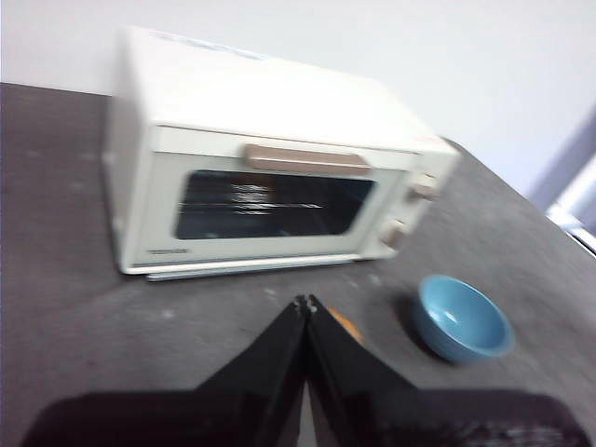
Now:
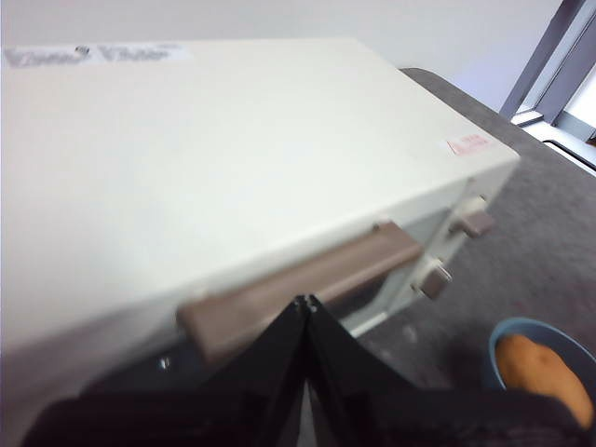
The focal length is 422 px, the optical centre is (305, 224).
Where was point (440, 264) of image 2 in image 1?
[402, 225]
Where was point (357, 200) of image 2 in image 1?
[343, 136]
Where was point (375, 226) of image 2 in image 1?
[351, 154]
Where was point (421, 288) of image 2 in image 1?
[386, 242]
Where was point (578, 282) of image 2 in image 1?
[522, 295]
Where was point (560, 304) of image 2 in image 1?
[500, 301]
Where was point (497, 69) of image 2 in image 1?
[517, 154]
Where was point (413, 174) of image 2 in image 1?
[381, 138]
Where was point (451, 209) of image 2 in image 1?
[406, 172]
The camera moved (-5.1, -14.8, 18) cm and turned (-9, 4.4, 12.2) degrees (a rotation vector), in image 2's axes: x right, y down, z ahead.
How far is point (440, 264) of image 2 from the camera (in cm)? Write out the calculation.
Same point in image 1: (402, 225)
Lens distortion: small
With the camera's turn undone = (402, 225) rotated by (9, -4.4, -12.2) degrees = (361, 142)
Disparity in y = 142 − 264 = -122 px
Pixels from centre = 142 − 224 = -82 px
Depth = (focal length × move down − pixels from centre × move ahead) ÷ disparity = (422 × (-14.8) − (-82) × 18) ÷ (-122) = (-6245.6 − (-1476)) ÷ (-122) = -4769.6 ÷ (-122) = 39.1 cm
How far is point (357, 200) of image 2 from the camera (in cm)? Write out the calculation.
Same point in image 1: (343, 136)
Lens distortion: small
With the camera's turn undone = (343, 136) rotated by (9, -4.4, -12.2) degrees = (284, 62)
Disparity in y = 62 − 200 = -138 px
Pixels from centre = 62 − 224 = -162 px
Depth = (focal length × move down − pixels from centre × move ahead) ÷ disparity = (422 × (-14.8) − (-162) × 18) ÷ (-138) = (-6245.6 − (-2916)) ÷ (-138) = -3329.6 ÷ (-138) = 24.1 cm
